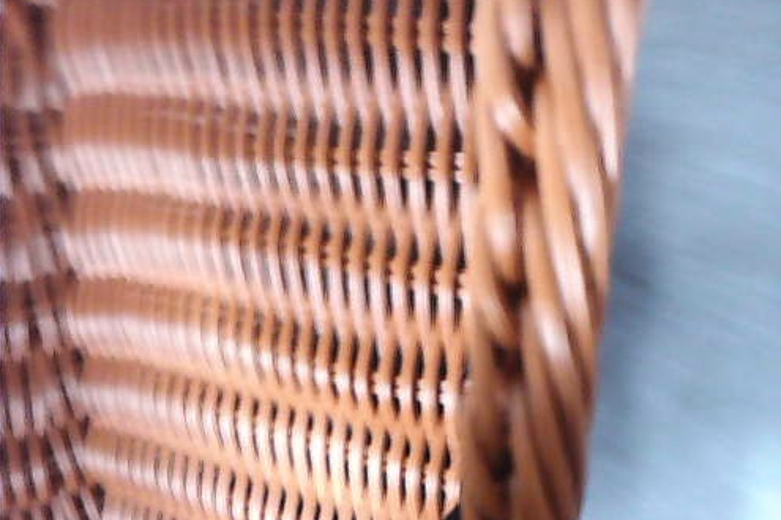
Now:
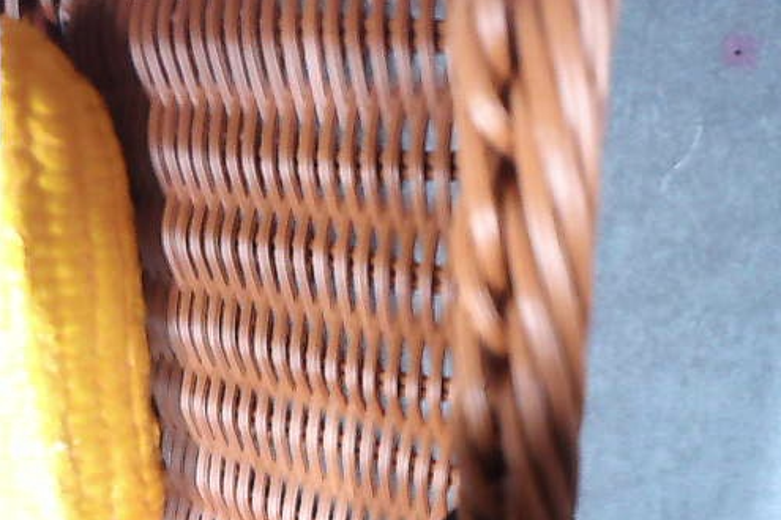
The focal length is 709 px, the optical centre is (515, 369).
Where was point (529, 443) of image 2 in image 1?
moved
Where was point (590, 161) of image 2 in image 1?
moved
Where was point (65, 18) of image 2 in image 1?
out of view
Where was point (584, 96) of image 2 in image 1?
moved
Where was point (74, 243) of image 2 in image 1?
out of view
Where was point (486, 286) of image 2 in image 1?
moved
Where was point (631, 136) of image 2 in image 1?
out of view
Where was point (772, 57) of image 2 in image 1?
out of view
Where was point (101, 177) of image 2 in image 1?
out of view
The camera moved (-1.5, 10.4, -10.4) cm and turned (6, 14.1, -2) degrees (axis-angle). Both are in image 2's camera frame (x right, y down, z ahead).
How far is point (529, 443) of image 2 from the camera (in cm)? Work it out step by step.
Same point in image 1: it moved, so can't triangulate
Estimated depth ≈ 8.0 cm
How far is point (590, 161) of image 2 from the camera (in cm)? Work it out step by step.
Same point in image 1: it moved, so can't triangulate
Estimated depth ≈ 7.3 cm
